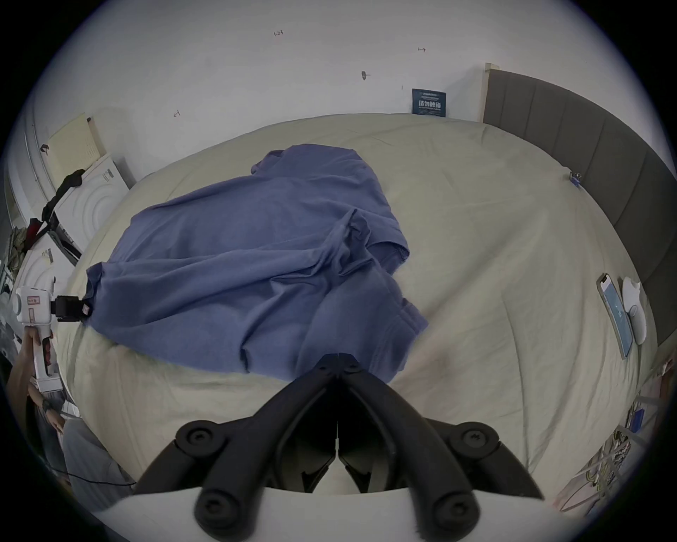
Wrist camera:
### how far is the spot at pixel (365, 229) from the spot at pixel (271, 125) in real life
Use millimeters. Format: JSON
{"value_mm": 903}

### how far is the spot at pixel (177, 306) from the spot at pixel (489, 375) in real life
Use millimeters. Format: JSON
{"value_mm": 320}

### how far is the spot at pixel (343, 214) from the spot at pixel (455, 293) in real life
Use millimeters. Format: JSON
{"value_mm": 144}

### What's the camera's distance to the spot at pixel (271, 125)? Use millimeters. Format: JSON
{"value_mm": 735}

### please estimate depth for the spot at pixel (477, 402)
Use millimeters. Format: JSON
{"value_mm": 107}

